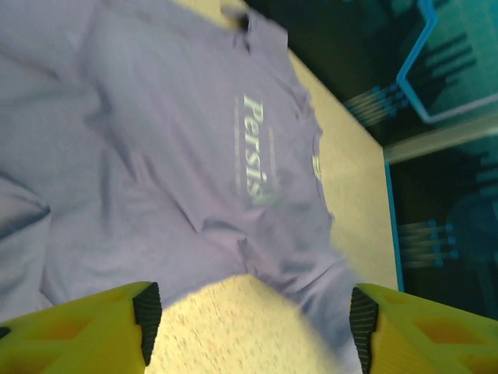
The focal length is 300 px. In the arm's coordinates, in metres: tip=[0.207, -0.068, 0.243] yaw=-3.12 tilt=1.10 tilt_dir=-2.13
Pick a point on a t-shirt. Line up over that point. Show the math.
T-shirt: pixel (159, 130)
Spot straight below the gripper: (45, 298)
Gap right in the picture ~ 0.079 m
Gap up in the picture ~ 0.194 m
Picture right, in the arm's axes = (cos(yaw), sin(yaw)) = (cos(-3.12), sin(-3.12)) = (-1.000, -0.022)
Picture up, in the arm's axes = (-sin(yaw), cos(yaw)) = (0.022, -1.000)
Move = gap right * picture right + gap up * picture up = 0.079 * (-1.000, -0.022) + 0.194 * (0.022, -1.000) = (-0.075, -0.196) m
Target = tip + move = (0.207, -0.068) + (-0.075, -0.196) = (0.132, -0.264) m
Distance to move = sqrt((-0.075)**2 + (-0.196)**2) = 0.210 m
Lined up to begin with (within 0.02 m)? 0.210 >= 0.02, so no
